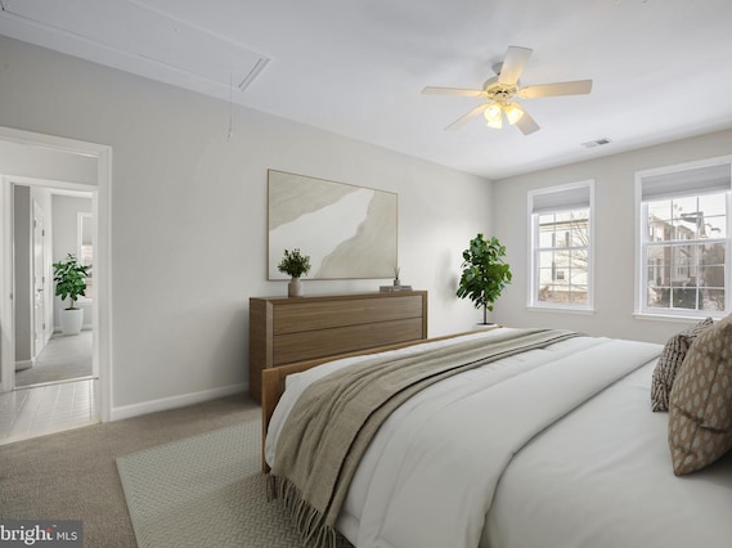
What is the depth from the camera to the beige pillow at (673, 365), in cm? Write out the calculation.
Edges: (705, 318), (656, 412)
Physical size across the line of sight ≈ 40.4 cm
Size in pixels = sqrt((705 - 656)^2 + (412 - 318)^2) = 106 px
Focal length ≈ 380 px
Distance from the camera = focal length * physical size / size in pixels = 380 * 40.4 / 106 = 144.8 cm
